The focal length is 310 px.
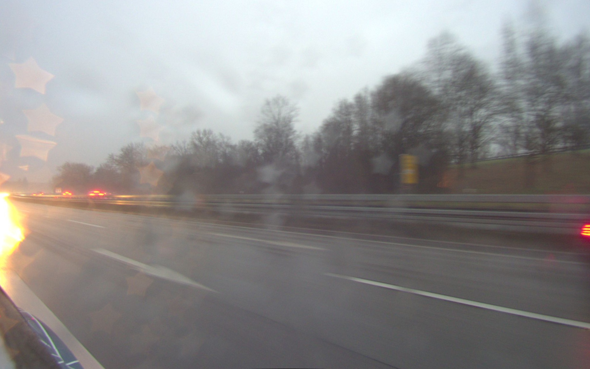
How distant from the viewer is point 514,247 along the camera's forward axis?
4388mm

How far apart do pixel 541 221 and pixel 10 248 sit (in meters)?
11.9

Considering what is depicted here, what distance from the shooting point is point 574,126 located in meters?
23.5

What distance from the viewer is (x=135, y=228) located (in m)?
12.5

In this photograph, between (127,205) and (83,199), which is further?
(83,199)

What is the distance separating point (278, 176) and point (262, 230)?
3599cm

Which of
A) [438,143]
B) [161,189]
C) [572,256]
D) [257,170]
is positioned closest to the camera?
[572,256]

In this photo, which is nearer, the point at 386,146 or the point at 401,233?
the point at 401,233

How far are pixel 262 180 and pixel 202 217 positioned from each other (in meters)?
33.4

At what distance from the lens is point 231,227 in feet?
40.7

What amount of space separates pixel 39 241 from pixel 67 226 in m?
5.74

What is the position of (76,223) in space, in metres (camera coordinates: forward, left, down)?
(15.57, 10.88, 1.96)

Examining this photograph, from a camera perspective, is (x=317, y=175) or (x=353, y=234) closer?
(x=353, y=234)

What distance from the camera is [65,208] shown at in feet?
107

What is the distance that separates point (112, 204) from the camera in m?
25.4

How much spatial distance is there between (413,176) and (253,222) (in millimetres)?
18473

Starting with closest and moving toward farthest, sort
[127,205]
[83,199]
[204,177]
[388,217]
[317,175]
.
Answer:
[388,217]
[127,205]
[83,199]
[317,175]
[204,177]

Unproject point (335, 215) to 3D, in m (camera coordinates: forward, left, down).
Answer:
(10.81, -1.58, 1.10)

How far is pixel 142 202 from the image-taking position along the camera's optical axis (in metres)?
21.5

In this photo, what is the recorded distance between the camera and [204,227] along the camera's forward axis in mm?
11983

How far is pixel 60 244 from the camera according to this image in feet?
29.1

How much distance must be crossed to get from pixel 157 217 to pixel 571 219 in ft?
59.1

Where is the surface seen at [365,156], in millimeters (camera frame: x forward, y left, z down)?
(40507, -9870, -3510)
